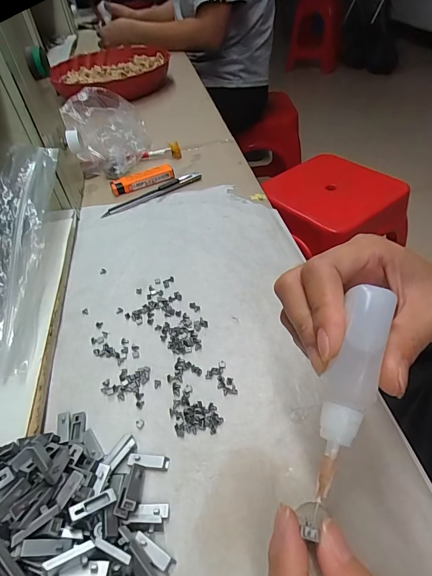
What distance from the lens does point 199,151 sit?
1.716 feet

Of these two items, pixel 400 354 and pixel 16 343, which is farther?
pixel 16 343

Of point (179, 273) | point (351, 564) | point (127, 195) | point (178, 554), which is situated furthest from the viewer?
point (127, 195)

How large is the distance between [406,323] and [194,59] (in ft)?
3.538

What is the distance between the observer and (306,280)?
0.166m

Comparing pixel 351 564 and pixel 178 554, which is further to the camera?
pixel 178 554

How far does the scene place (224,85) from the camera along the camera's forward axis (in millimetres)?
1065

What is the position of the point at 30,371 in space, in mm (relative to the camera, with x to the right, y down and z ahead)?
(-129, 58, 253)

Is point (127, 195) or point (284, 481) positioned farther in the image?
point (127, 195)

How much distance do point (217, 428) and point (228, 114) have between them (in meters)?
1.071

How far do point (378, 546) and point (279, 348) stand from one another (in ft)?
0.423

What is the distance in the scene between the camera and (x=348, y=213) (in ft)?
2.614

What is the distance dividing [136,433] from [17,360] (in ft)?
0.323

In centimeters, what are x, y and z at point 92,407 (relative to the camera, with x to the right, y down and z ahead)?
(-8.6, 8.4, 25.3)

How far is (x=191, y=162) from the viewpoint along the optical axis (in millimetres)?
504

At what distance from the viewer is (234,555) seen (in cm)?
18.7

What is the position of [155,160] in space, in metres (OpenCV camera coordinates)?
(-0.085, -0.178, 0.508)

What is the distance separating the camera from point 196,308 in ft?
1.017

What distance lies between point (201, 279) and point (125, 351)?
95 millimetres

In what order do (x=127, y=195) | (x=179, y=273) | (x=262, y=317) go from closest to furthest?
(x=262, y=317), (x=179, y=273), (x=127, y=195)

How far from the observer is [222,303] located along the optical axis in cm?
31.2

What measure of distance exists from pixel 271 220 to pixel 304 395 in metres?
0.199

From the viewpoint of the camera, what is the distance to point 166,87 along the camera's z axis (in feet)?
2.373
